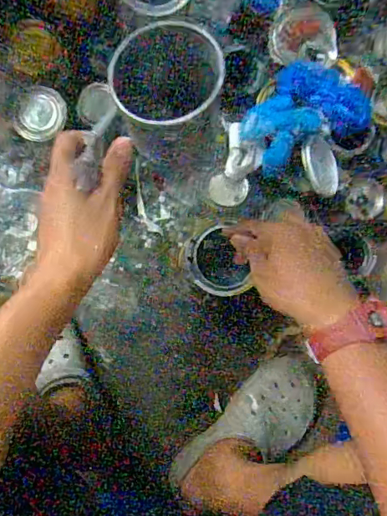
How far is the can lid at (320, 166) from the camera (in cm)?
67.3
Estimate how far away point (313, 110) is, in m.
0.65
